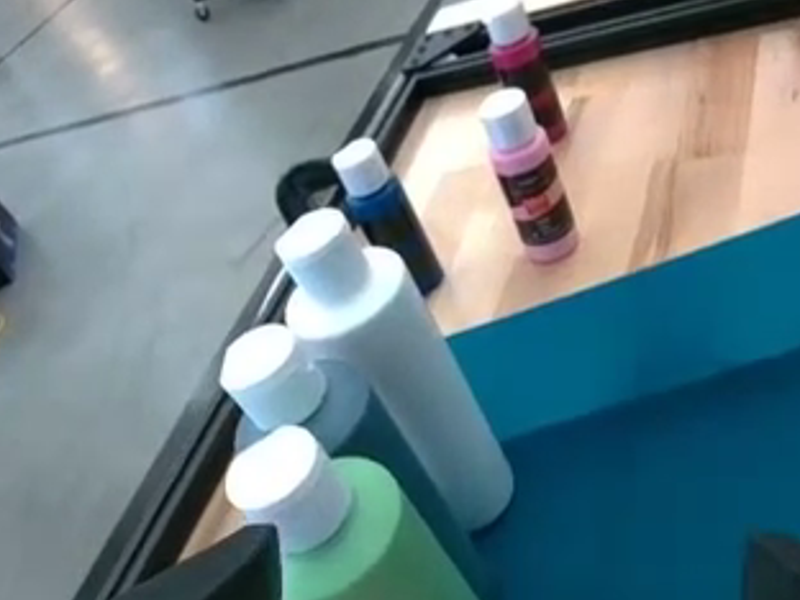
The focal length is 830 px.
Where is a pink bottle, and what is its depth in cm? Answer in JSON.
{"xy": [519, 144], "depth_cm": 44.9}
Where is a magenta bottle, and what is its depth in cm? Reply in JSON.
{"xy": [514, 37], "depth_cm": 53.7}
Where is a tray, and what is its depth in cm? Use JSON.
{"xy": [765, 388], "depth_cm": 37.8}
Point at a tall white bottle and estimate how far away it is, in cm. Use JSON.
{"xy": [360, 316], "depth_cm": 29.6}
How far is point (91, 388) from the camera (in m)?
2.372
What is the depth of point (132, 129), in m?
3.607
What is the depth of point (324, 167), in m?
0.622
